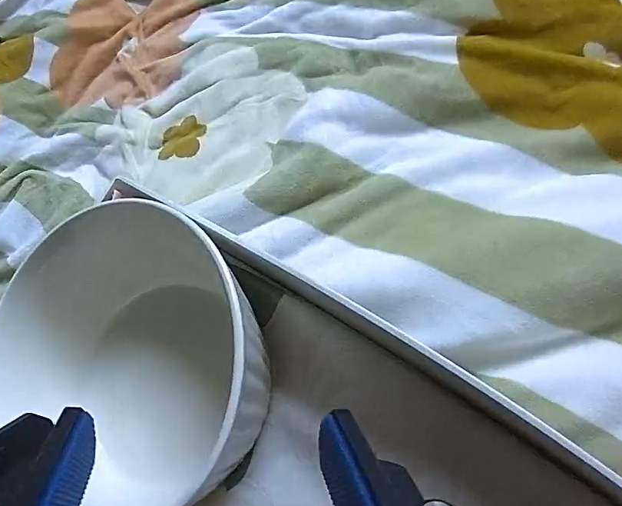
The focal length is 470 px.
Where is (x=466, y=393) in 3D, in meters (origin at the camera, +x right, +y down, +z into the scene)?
(0.045, 0.037, 0.124)

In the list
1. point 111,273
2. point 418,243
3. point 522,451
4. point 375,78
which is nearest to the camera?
point 522,451

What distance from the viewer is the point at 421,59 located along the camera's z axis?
1.289ft

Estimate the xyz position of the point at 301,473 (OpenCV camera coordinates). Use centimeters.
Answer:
(-0.1, 6.9, 13.9)

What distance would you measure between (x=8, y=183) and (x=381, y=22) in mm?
489

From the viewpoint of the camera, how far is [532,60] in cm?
35.6

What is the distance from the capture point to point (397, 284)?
32.6cm

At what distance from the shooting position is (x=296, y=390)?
0.149 meters

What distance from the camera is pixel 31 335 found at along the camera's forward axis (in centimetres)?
16.5

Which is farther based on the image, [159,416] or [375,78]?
[375,78]

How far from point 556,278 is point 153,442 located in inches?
10.32

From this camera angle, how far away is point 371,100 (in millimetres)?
396

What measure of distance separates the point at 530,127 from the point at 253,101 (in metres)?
0.259

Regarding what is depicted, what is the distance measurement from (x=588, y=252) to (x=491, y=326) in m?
0.088

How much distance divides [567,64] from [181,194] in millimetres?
379

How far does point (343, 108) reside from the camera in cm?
40.1

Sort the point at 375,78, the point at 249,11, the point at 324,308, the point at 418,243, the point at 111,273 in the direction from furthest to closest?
the point at 249,11 > the point at 375,78 > the point at 418,243 > the point at 111,273 > the point at 324,308

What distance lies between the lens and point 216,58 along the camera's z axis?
0.492 metres

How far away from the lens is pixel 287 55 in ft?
1.490

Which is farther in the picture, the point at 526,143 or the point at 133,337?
the point at 526,143

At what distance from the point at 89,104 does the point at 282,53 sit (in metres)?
0.276

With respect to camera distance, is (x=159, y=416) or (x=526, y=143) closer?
(x=159, y=416)

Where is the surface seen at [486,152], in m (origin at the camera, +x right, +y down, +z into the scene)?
(0.140, -0.079, 0.350)
